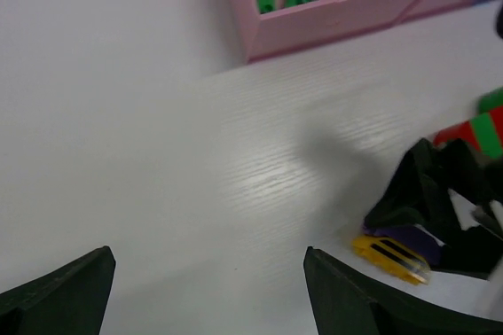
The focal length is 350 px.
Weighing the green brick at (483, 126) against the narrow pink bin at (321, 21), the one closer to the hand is the narrow pink bin.
